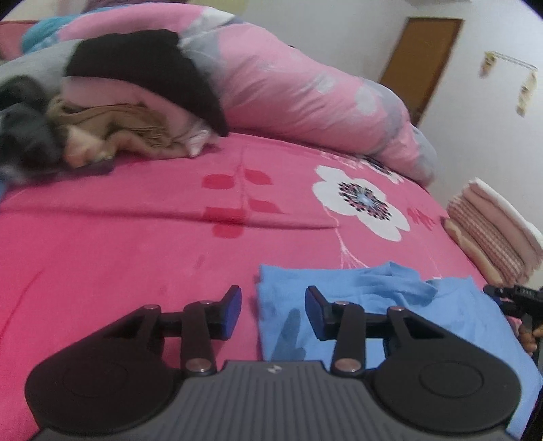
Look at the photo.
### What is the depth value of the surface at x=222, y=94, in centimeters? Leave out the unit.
44.8

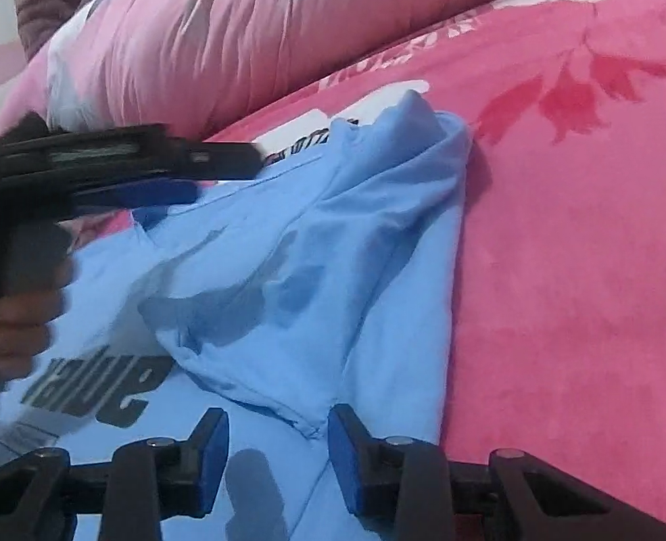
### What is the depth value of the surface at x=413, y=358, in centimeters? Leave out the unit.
15.2

